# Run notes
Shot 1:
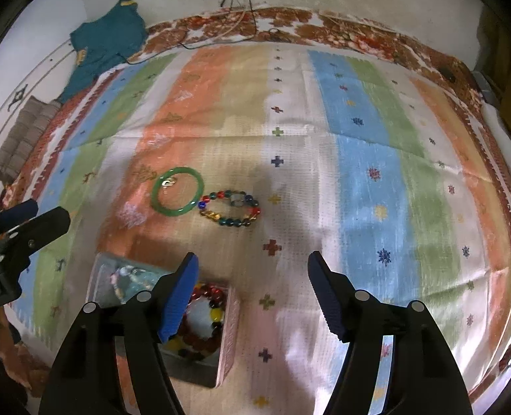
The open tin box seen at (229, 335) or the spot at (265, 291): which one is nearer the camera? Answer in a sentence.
Pretty sure it's the open tin box seen at (229, 335).
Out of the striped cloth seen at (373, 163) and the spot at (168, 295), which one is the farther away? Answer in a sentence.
The striped cloth seen at (373, 163) lies farther out.
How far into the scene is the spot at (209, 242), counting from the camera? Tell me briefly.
Close to 223 millimeters.
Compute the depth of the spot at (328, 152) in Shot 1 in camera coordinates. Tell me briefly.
About 262 millimeters.
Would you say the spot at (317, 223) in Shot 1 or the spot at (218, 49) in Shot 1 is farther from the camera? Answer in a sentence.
I'd go with the spot at (218, 49) in Shot 1.
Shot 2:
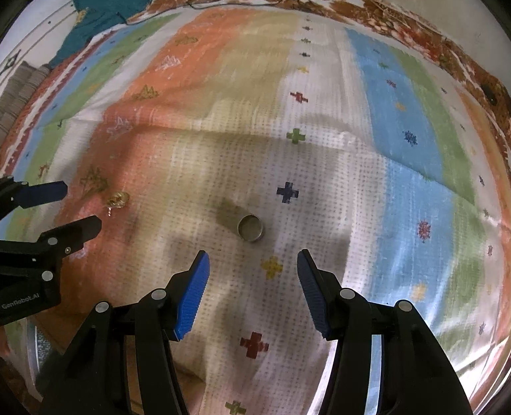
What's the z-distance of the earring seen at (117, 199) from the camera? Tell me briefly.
153 millimeters from the camera.
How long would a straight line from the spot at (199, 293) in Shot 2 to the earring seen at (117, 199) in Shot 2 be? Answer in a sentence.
It comes to 125 millimeters.
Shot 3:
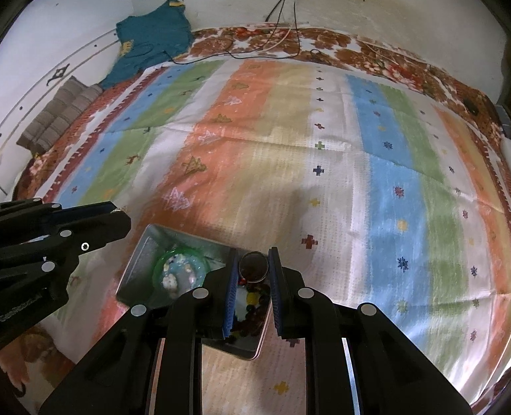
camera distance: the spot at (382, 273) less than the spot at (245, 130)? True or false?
True
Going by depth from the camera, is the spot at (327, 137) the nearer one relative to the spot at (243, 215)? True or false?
False
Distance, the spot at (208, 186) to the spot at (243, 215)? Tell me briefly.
About 71 millimeters, straight-line.
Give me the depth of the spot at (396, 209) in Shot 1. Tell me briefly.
About 227 millimeters from the camera.
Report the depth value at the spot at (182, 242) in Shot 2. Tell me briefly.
Around 143 millimeters.
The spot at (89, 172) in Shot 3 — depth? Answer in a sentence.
The spot at (89, 172) in Shot 3 sits about 322 millimeters away.
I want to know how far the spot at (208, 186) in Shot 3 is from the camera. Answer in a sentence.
It's 287 millimeters away.
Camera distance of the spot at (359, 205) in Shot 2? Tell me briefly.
About 148 millimeters.
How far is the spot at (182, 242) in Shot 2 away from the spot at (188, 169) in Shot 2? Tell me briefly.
Straight line: 61 millimeters.
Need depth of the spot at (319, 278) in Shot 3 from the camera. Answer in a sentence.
It's roughly 206 millimeters from the lens.
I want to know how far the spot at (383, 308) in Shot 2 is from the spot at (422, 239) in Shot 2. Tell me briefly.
128 millimeters or so.
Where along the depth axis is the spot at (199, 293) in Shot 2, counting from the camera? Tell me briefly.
92 millimeters.
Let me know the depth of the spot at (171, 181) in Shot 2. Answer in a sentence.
The spot at (171, 181) in Shot 2 sits about 160 millimeters away.
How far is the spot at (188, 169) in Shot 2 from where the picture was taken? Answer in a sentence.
It's 163 millimeters away.
